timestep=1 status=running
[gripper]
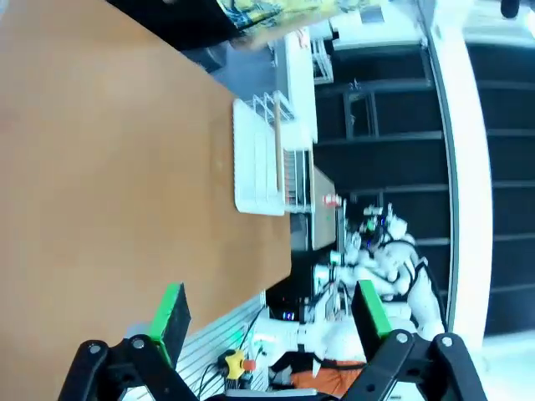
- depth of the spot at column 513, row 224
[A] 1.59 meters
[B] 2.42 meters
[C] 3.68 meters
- C
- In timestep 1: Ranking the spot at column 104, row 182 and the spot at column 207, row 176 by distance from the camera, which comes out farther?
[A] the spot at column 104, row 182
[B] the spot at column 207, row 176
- B
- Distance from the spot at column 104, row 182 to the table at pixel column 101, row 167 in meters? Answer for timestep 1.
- 0.02 meters
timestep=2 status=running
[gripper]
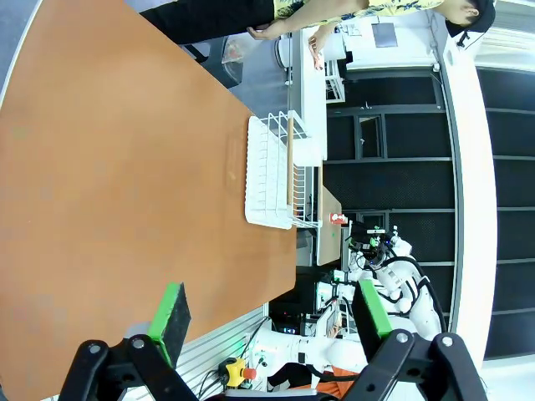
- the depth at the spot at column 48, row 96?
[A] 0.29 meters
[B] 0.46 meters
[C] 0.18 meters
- A
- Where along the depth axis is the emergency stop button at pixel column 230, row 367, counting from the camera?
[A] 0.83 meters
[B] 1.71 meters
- A
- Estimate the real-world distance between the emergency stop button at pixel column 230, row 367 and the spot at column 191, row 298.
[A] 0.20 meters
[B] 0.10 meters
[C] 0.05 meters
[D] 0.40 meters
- D
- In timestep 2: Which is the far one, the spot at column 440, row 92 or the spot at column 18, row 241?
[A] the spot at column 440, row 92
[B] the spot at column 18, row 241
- A
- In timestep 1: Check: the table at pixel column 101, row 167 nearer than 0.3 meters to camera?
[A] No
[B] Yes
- A
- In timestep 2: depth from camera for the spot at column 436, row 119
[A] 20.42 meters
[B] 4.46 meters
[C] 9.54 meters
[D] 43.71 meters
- B
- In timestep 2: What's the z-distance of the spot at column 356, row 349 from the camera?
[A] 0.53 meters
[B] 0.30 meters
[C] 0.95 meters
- C
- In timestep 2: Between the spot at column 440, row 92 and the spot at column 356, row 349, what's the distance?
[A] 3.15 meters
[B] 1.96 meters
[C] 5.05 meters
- C
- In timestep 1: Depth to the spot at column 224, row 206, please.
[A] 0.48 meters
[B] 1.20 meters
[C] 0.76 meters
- C
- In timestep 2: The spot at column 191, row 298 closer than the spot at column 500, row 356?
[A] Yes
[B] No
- A
